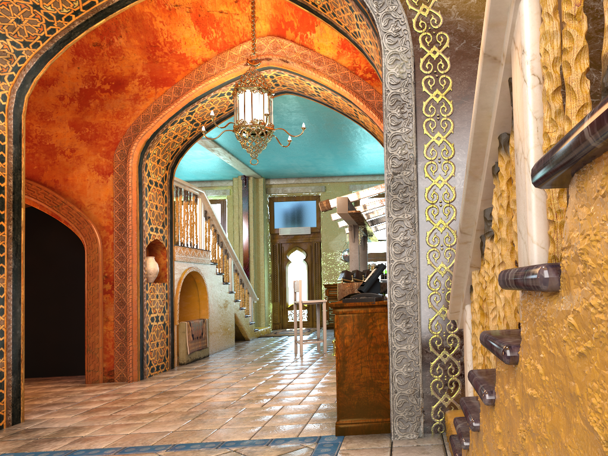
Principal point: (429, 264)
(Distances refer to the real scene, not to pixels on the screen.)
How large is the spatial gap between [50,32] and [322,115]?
5.11 meters

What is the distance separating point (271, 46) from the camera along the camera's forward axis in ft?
23.0

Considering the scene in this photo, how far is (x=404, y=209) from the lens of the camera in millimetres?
3863

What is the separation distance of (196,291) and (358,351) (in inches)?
259

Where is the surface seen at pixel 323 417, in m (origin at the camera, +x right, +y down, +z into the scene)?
(-0.90, 1.38, 4.56)

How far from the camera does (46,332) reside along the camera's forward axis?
25.3 feet

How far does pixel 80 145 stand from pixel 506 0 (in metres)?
7.61

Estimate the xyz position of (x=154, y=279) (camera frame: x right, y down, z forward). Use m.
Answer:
(-4.05, 0.23, 7.56)

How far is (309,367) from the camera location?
745cm

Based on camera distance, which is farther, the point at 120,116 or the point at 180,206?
the point at 180,206

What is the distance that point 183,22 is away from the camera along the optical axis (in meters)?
6.86

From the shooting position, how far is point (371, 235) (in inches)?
460

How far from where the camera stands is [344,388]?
3.97 metres

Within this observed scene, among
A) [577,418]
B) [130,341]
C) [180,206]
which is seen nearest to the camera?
[577,418]

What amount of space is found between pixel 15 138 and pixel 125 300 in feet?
8.85

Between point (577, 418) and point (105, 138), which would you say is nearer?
point (577, 418)

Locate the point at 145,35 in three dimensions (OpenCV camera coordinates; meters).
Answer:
(-3.89, -3.13, 6.93)

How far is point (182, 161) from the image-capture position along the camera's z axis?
12.4m

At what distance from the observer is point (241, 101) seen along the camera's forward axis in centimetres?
604

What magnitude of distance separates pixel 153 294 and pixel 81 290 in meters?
1.31

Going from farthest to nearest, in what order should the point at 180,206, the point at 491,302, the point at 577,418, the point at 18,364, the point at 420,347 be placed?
the point at 180,206 → the point at 18,364 → the point at 420,347 → the point at 491,302 → the point at 577,418

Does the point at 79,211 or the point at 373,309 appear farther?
the point at 79,211

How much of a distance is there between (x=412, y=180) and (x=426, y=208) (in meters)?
0.25
